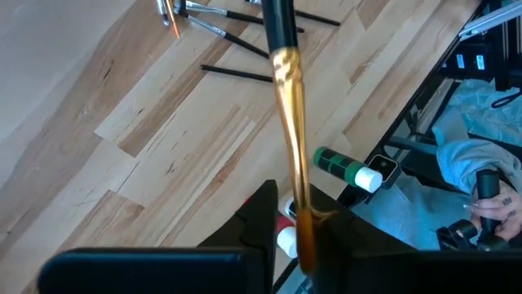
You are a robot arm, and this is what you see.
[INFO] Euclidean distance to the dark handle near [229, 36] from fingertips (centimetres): 22
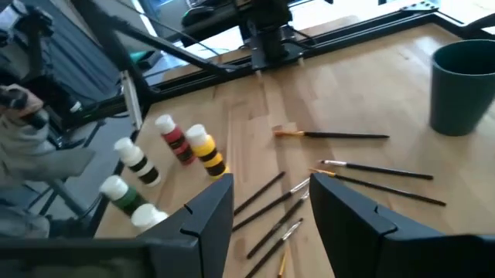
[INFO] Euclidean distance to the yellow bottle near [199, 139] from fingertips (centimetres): 27
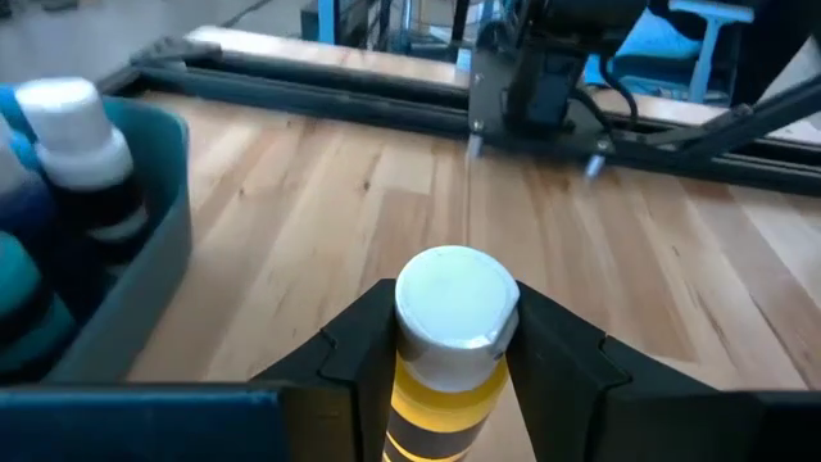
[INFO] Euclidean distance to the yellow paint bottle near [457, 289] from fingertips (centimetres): 2
